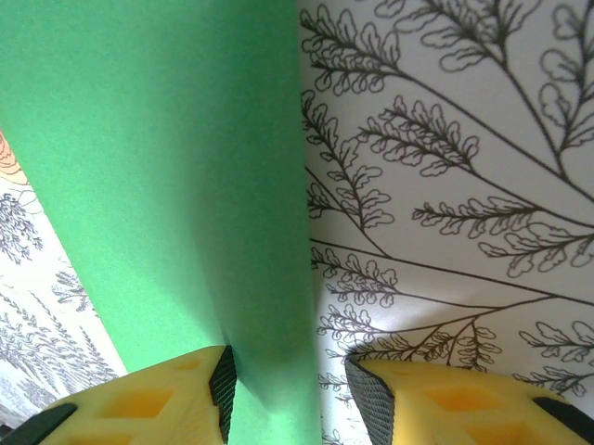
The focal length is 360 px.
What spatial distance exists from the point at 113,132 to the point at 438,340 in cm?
8.1

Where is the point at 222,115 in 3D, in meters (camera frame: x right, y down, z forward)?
(-0.013, -0.018, 0.063)

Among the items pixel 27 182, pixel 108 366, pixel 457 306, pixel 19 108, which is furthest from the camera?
pixel 108 366

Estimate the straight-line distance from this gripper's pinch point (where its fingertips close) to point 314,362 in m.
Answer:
0.003

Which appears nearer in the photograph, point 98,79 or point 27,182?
point 98,79

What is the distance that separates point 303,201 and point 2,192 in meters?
0.111

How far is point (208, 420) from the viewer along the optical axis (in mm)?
72

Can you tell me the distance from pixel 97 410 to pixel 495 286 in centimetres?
7.1

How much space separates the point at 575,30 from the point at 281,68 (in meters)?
0.037

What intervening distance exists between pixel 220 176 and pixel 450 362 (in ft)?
0.198

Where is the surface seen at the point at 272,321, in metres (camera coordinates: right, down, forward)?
(-0.006, 0.023, 0.085)

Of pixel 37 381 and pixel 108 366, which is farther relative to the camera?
pixel 37 381

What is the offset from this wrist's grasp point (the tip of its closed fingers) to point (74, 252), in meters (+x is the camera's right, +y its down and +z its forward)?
(-0.074, -0.026, 0.023)

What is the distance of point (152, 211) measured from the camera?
0.085 m

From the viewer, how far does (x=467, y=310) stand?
6.7 cm

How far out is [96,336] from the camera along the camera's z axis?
150mm

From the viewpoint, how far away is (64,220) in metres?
0.108

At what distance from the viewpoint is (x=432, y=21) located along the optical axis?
4.6 cm

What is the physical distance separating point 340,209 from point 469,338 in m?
0.036

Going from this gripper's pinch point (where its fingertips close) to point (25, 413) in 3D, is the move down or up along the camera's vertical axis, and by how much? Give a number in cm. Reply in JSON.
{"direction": "down", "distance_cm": 13.2}

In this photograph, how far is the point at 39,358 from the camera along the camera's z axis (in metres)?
0.204

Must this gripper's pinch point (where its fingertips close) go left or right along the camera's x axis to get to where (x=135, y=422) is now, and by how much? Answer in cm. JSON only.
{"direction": "left", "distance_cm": 2.8}

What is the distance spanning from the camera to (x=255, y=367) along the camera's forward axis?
3.83 inches

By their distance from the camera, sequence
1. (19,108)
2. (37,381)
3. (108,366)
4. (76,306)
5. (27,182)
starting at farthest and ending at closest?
(37,381) → (108,366) → (76,306) → (27,182) → (19,108)

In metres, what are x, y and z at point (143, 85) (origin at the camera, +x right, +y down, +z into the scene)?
(-0.029, -0.026, 0.067)

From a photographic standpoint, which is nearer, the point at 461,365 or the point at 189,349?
the point at 461,365

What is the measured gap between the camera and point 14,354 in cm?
22.2
